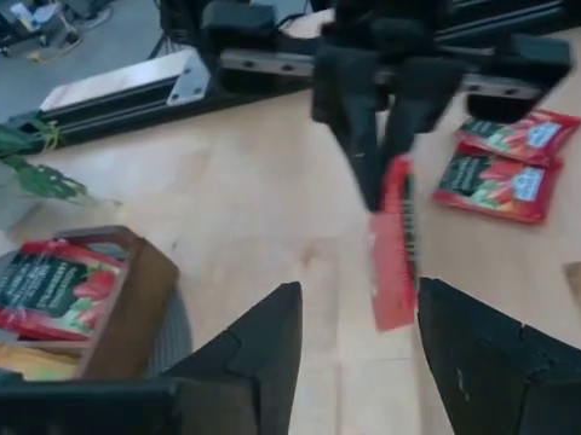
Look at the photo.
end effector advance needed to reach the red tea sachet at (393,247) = 6.0 centimeters
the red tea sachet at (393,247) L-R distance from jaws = right: 2.1 centimeters
